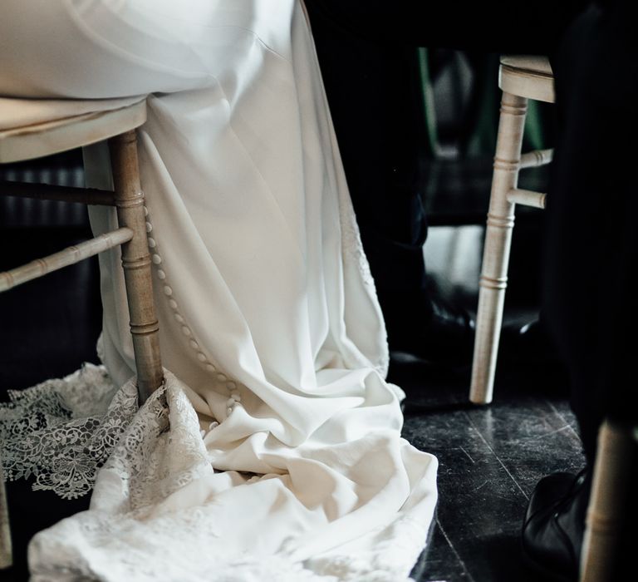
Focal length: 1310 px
Would the point at (86, 33) be farther from the viewpoint than the point at (391, 26)?
Answer:
No.
depth from camera for the chair seat seen at (527, 77)
Answer:
Somewhere near 1.64m.
Compute the norm of the vector from the point at (391, 26) to the chair seat seen at (527, 77).
Answer:
That's roughly 0.18m.
Which is closest to the camera between the point at (355, 197) and the point at (34, 30)?
Answer:
The point at (34, 30), by the look of it.
The wooden chair seen at (502, 206) — depth?
Answer:
1.73m, roughly.
From the wooden chair seen at (502, 206), how far is the point at (86, 33)?
Answer:
About 0.62m.
how far is the point at (34, 30) from the point at (355, 197) in real life
Answer:
approx 0.55m
